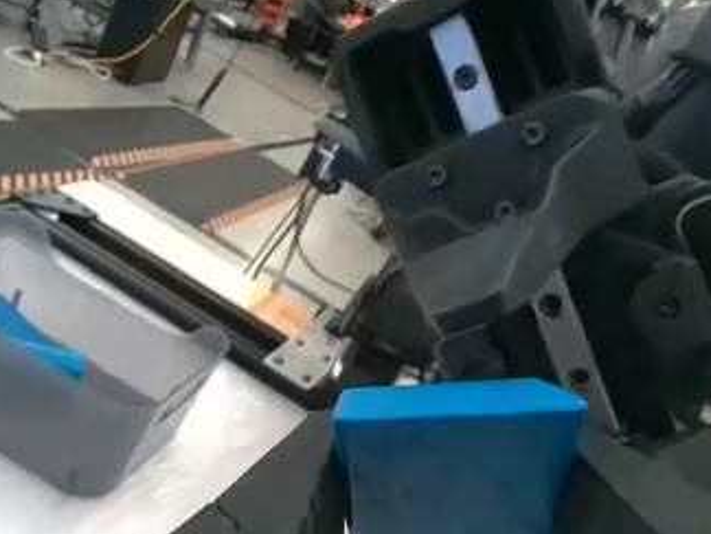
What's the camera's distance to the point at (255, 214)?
Roughly 126.6 in

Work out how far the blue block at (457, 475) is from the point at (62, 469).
Roughly 15.7 in

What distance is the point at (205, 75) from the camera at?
Roughly 186.8 in

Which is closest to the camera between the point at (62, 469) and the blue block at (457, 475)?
The blue block at (457, 475)

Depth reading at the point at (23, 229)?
Roughly 21.4 in

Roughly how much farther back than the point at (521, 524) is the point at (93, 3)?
Roughly 157.2 in

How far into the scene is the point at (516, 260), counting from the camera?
Roughly 4.7 in

